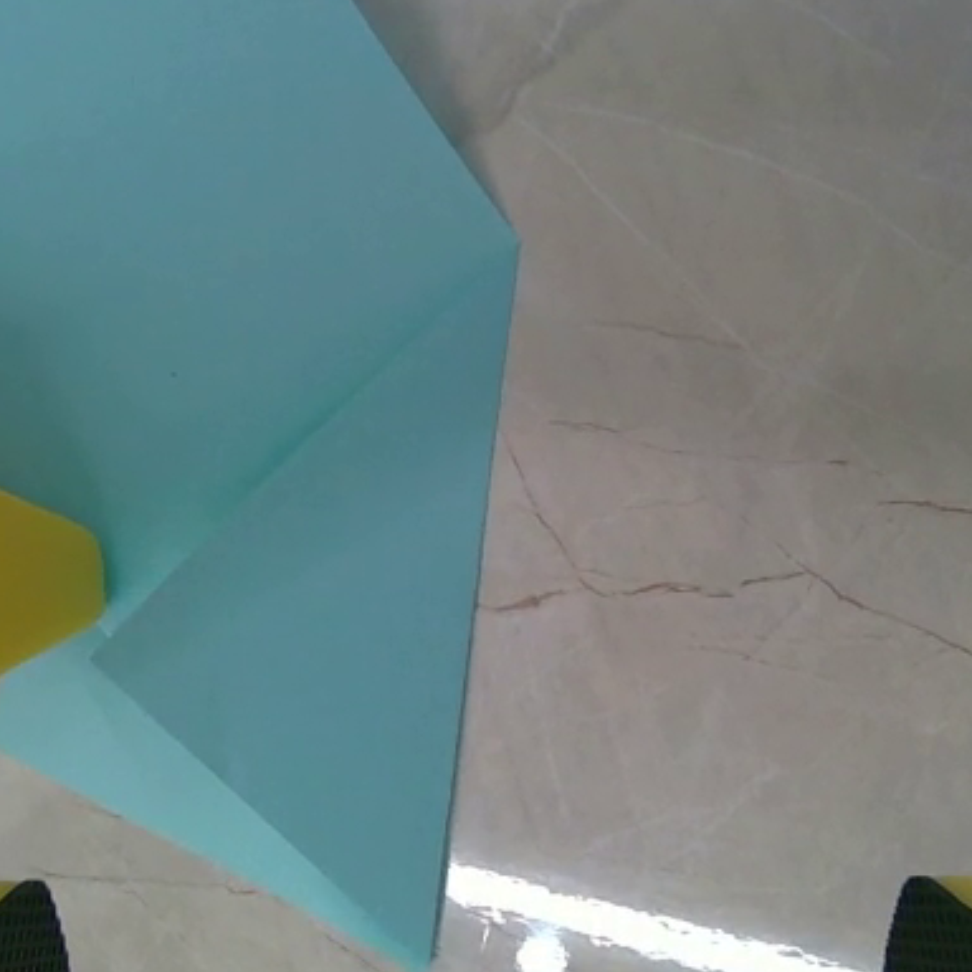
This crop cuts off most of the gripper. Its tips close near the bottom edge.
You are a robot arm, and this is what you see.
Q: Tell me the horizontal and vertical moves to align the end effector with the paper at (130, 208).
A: 59 millimetres left, 50 millimetres up
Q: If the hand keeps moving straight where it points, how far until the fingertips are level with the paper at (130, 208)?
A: roughly 113 millimetres
